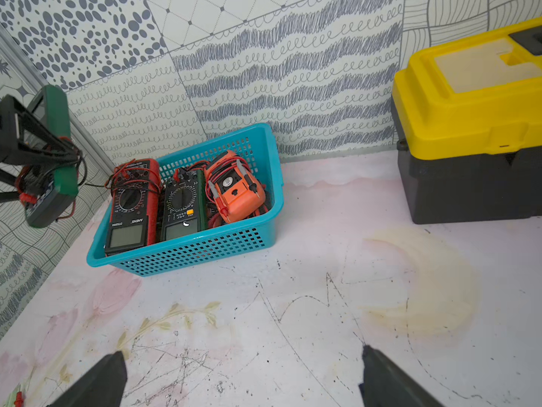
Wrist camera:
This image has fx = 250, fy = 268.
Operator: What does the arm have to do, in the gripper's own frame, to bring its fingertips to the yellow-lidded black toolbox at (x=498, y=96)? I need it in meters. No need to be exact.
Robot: Right by 0.24 m / up by 0.08 m / forward by 0.20 m.
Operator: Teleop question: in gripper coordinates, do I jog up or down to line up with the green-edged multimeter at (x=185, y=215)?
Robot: Down.
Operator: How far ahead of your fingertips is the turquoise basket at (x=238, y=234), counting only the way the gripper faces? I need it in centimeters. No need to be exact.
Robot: Around 28 cm.
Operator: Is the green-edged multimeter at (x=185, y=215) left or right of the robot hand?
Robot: Left.
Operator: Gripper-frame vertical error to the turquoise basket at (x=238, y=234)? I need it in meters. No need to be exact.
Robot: Down by 0.11 m.
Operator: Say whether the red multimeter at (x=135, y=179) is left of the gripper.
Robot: Yes.
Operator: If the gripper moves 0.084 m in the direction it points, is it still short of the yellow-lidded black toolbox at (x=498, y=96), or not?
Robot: Yes.
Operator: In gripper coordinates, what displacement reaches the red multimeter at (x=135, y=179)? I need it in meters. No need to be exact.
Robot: Left by 0.20 m / down by 0.06 m / forward by 0.39 m.
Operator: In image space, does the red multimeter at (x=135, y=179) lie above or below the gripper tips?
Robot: Above.
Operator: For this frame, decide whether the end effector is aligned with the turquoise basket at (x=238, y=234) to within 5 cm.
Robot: No.
